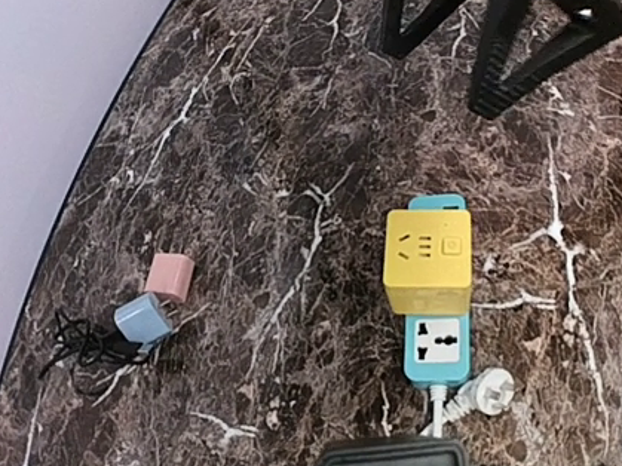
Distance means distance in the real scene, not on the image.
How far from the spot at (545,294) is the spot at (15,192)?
The distance is about 62.3 centimeters.

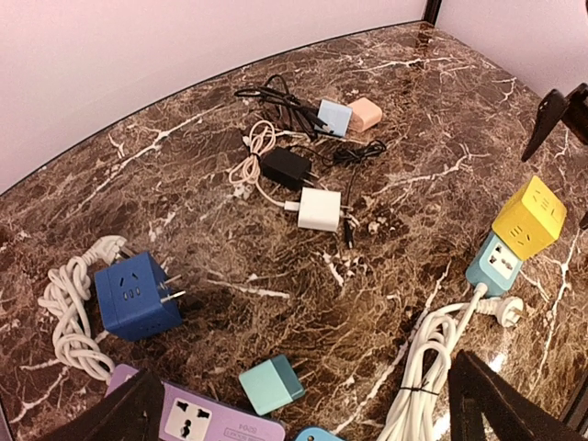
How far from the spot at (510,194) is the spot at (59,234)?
The distance is about 62.3 centimeters.

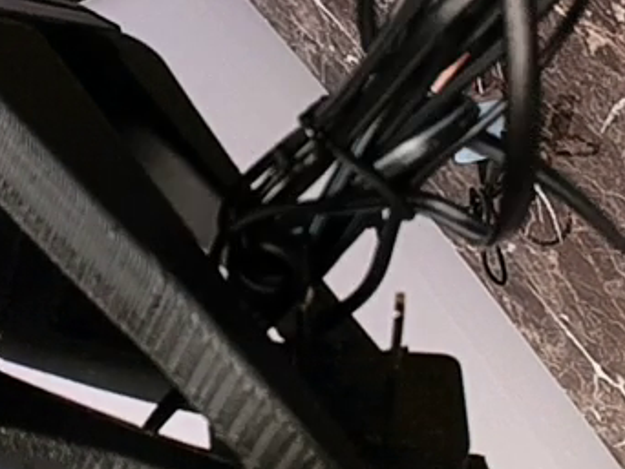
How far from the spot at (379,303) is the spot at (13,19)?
The distance is about 60.0 centimeters.

